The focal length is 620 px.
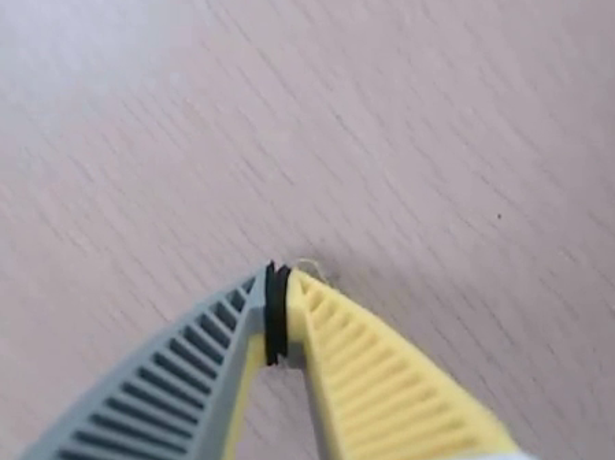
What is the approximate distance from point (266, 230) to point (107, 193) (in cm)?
3.3

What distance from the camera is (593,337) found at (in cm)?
13.4

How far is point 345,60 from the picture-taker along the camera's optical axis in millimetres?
116

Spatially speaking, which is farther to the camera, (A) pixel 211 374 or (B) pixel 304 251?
(B) pixel 304 251

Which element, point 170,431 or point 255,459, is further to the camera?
point 255,459

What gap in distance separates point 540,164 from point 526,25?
0.03 m

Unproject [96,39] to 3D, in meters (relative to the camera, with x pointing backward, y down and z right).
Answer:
(-0.117, -0.036, -0.040)

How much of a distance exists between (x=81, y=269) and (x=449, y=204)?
0.255 ft

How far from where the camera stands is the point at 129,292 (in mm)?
134

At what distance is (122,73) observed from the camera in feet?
0.39

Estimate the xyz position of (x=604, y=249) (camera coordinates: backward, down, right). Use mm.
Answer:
(-127, 4, 60)

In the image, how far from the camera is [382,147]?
122 millimetres

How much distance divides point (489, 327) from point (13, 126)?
0.347 ft

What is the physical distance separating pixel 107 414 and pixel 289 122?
2.43 inches

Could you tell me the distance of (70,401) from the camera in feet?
0.47

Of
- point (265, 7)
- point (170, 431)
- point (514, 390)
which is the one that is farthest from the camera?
point (514, 390)

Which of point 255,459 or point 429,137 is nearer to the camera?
point 429,137

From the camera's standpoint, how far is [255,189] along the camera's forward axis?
0.12 metres

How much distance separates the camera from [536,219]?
12.6 cm

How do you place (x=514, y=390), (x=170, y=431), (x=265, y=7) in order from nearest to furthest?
(x=170, y=431) → (x=265, y=7) → (x=514, y=390)

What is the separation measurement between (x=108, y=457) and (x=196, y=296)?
0.06m

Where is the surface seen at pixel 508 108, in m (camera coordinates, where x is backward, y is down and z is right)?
(-0.118, -0.023, 0.039)

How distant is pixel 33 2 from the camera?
0.378 ft
